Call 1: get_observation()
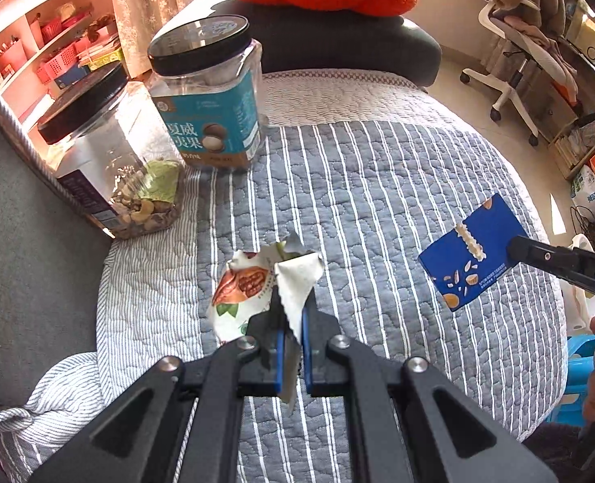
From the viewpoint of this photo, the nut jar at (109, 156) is 174 mm away.
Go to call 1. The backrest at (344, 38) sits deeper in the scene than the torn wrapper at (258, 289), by 193 mm.
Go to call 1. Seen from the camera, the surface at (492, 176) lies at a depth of 296 mm.
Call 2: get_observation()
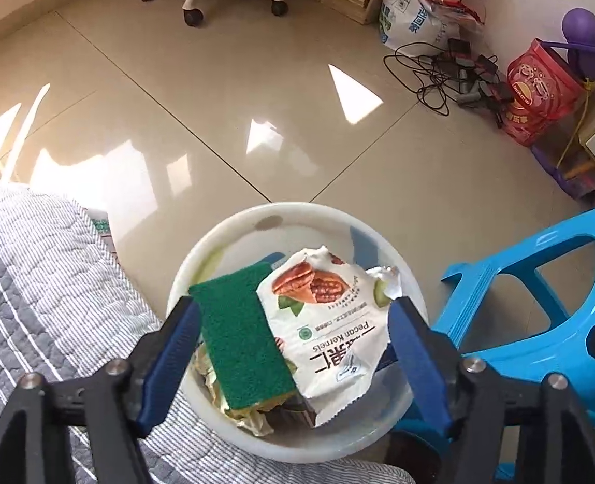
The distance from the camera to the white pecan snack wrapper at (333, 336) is 170 mm.
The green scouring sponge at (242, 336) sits 180 mm from the camera.
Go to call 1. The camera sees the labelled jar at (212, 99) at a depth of 170 mm.
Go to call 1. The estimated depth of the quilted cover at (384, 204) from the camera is 267 mm.
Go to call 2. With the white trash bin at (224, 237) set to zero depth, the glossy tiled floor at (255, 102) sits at 481 mm.
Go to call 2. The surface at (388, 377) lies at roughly 233 mm from the camera.
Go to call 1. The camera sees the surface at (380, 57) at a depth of 341 mm.
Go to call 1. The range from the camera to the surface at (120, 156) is 202 mm.
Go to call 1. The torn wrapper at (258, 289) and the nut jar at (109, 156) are 195 mm apart.
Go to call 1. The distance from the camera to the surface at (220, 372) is 63 mm.
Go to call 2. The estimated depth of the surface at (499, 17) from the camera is 793 mm.
